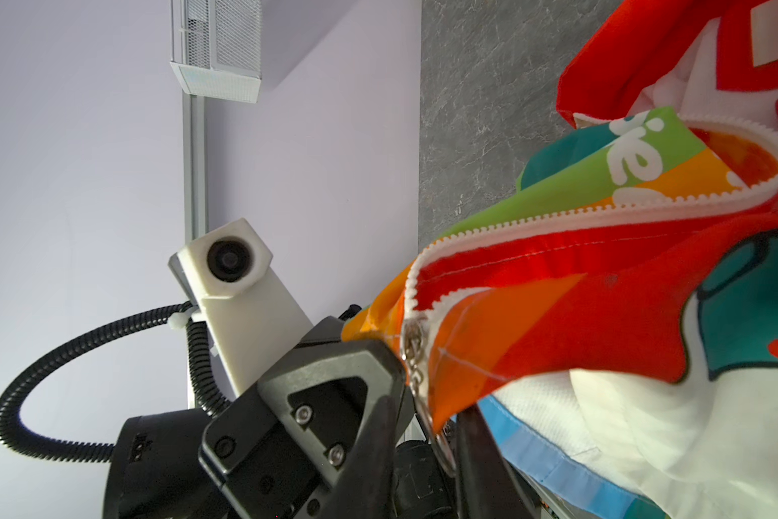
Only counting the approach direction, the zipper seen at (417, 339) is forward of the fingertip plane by 10 millimeters.
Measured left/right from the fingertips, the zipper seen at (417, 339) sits 1 millimeter left.
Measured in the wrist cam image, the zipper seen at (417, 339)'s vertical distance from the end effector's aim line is 16 millimeters up.
